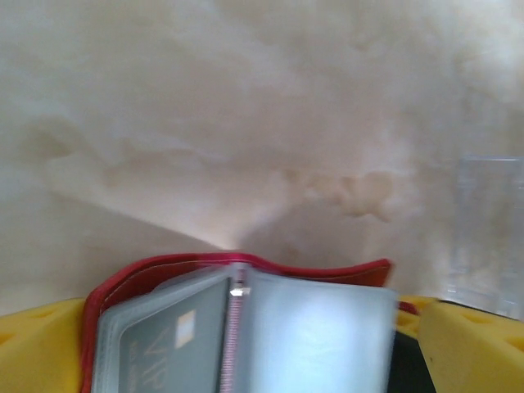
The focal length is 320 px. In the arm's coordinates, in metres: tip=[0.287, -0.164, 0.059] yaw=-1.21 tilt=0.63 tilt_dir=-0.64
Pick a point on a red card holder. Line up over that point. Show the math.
Red card holder: pixel (144, 274)
Where the gripper would land: (206, 273)
Error right in the image ≈ -0.023 m
Error up in the image ≈ 0.001 m
Image right, in the arm's axes = (cos(yaw), sin(yaw)) = (cos(-1.21), sin(-1.21)) = (0.353, -0.936)
Image up, in the arm's axes = (-sin(yaw), cos(yaw)) = (0.936, 0.353)
Move = error right × image right + error up × image up = -0.023 × (0.353, -0.936) + 0.001 × (0.936, 0.353) = (-0.007, 0.022) m
Target = tip + move = (0.287, -0.164) + (-0.007, 0.022) = (0.280, -0.142) m
Length of the move = √((-0.007)² + 0.022²) = 0.023 m
Lined up to begin with (within 0.02 m)? 0.023 ≥ 0.02, so no
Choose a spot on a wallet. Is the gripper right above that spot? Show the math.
Wallet: pixel (230, 322)
Where the gripper would land: (206, 273)
Error right in the image ≈ 0.012 m
Error up in the image ≈ -0.026 m
Image right, in the arm's axes = (cos(yaw), sin(yaw)) = (cos(-1.21), sin(-1.21)) = (0.353, -0.936)
Image up, in the arm's axes = (-sin(yaw), cos(yaw)) = (0.936, 0.353)
Move = error right × image right + error up × image up = 0.012 × (0.353, -0.936) + (-0.026) × (0.936, 0.353) = (-0.020, -0.020) m
Target = tip + move = (0.287, -0.164) + (-0.020, -0.020) = (0.267, -0.184) m
Length of the move = √((-0.020)² + (-0.020)²) = 0.028 m
Lined up (within 0.02 m)? 0.028 ≥ 0.02, so no
